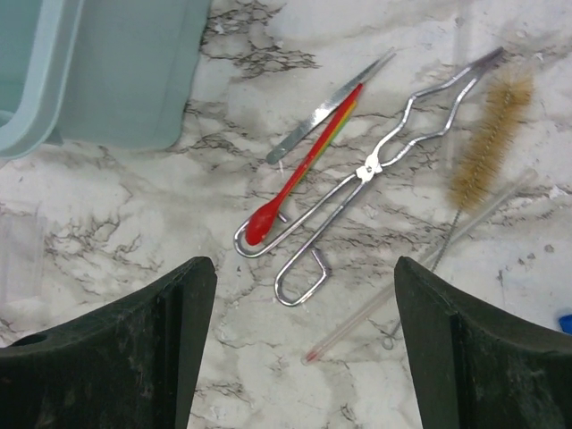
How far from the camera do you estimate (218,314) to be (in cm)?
32.1

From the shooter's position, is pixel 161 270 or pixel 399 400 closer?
pixel 399 400

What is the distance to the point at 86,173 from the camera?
1.194ft

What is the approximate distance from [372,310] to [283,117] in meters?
0.161

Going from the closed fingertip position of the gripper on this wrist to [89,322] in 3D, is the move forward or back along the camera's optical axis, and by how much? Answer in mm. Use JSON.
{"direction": "back", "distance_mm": 60}

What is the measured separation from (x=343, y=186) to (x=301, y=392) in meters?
0.162

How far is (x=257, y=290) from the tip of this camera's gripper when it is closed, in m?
0.168

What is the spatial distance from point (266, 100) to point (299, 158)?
5.4 cm

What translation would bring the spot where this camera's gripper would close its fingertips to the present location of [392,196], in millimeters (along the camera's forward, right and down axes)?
(126, 70, -33)

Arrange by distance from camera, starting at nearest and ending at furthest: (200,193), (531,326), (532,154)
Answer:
(531,326) → (532,154) → (200,193)

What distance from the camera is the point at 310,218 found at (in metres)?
0.295

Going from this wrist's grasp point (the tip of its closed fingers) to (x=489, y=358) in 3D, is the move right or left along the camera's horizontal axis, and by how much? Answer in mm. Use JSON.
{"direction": "right", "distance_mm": 28}

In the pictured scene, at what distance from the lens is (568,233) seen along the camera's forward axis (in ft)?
0.779

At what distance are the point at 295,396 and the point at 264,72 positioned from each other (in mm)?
254

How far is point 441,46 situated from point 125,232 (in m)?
0.295

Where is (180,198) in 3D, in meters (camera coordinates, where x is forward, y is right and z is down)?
(0.332, -0.087, -0.013)

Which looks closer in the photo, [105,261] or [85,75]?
[85,75]

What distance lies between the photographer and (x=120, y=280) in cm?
35.3

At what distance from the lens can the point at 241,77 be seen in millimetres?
313

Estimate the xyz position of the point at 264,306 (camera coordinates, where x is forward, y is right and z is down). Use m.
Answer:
(0.308, -0.017, 0.072)

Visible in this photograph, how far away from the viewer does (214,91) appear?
0.321 meters

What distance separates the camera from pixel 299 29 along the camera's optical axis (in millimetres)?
297

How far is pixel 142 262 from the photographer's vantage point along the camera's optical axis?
0.345 m

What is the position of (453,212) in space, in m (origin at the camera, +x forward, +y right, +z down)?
(0.261, 0.117, -0.002)

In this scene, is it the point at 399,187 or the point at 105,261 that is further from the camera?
the point at 105,261

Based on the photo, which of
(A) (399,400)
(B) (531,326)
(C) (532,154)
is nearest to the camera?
(B) (531,326)

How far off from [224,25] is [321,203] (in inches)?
6.53
